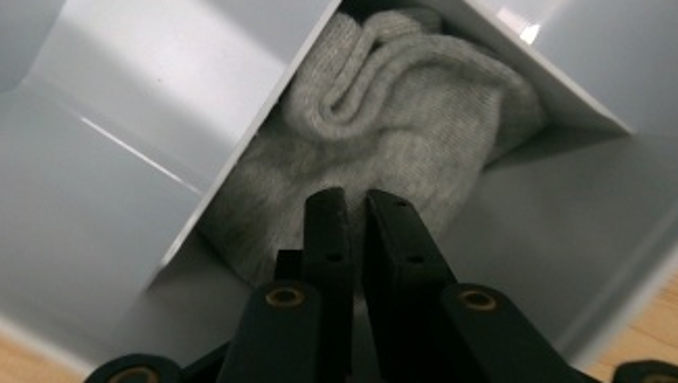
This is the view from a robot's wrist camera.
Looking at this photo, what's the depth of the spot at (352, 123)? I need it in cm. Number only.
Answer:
9.5
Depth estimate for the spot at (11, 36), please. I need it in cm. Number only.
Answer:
10.6
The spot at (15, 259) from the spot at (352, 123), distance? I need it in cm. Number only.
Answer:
6.5
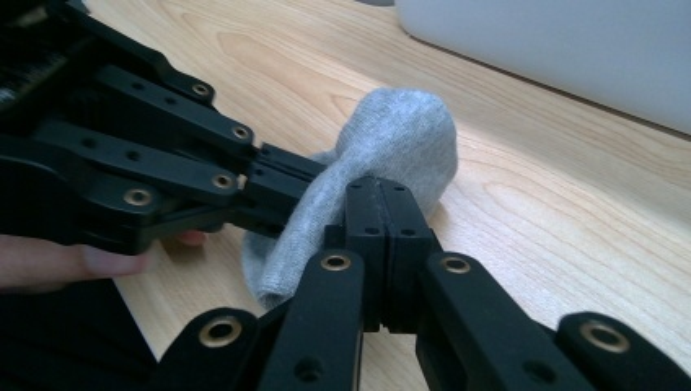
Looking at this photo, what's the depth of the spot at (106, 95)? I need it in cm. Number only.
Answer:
10.6
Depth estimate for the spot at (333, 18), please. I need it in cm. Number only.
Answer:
24.8
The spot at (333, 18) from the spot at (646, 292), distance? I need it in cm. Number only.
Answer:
23.1
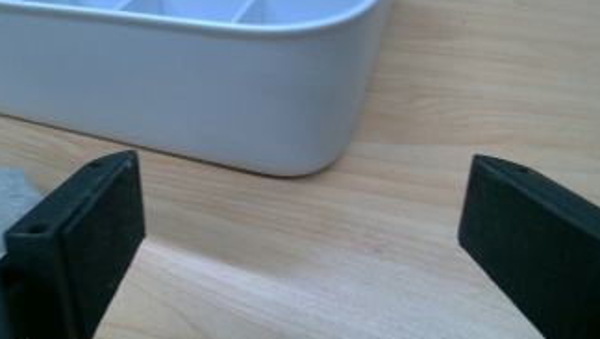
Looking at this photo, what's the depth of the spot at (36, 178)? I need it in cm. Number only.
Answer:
18.6
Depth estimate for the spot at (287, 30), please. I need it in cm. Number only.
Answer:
12.2
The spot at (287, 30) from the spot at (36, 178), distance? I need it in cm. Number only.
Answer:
14.8
